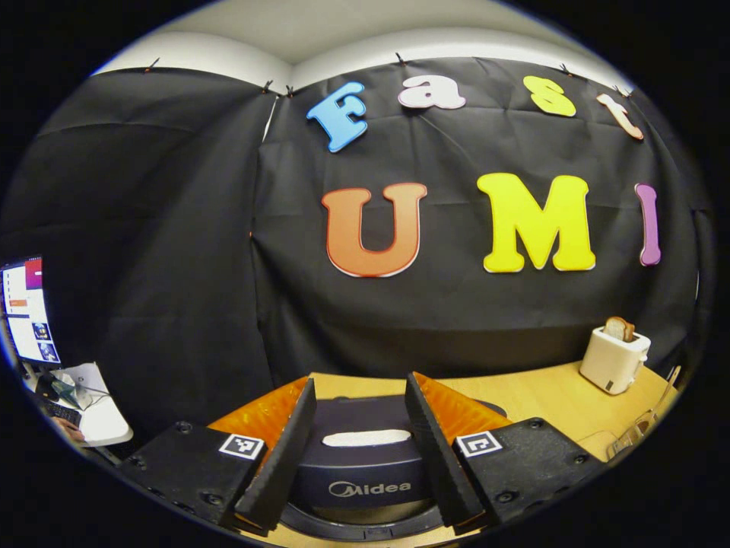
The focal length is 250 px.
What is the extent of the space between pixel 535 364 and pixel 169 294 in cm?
109.9

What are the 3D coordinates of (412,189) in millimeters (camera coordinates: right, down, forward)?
(131, -265, 619)

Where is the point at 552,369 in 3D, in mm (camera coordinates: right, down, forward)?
(563, 323, 505)

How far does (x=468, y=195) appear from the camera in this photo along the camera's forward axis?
56.1 cm

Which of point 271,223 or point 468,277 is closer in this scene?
point 468,277

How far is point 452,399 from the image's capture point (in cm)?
10.4

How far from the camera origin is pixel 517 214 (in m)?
0.51

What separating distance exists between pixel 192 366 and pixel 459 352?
2.622 feet

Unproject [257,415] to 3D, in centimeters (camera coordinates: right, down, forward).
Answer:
(-5.1, 7.6, 8.7)

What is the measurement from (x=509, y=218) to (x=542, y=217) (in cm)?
9.5

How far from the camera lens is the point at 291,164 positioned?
2.307ft

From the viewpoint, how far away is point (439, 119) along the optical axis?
563 mm

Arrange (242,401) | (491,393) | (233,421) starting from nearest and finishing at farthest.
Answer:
(233,421) → (491,393) → (242,401)

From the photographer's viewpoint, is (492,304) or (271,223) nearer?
(492,304)

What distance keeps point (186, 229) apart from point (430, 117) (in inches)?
32.74

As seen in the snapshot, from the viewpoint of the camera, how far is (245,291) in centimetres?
70.5

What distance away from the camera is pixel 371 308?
2.054 ft

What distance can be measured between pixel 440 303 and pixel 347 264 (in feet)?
0.90

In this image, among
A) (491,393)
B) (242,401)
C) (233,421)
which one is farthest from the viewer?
(242,401)

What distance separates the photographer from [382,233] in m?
0.64

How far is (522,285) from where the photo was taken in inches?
20.33

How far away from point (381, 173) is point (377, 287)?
0.37 m

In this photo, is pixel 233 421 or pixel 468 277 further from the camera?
pixel 468 277
